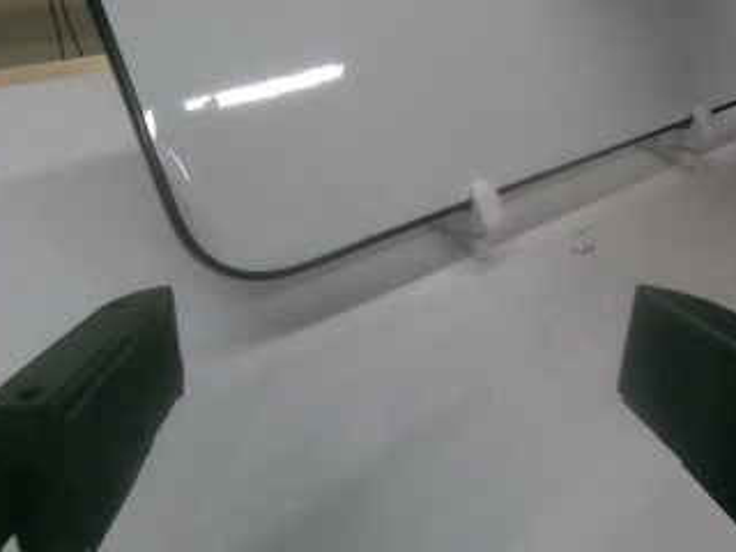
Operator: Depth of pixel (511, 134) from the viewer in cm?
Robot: It's 22.9 centimetres away.
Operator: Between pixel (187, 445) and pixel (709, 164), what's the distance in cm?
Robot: The distance is about 33.2 centimetres.
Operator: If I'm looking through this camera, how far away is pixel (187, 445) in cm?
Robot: Somewhere near 15.9 centimetres.
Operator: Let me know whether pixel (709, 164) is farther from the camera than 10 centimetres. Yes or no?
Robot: Yes
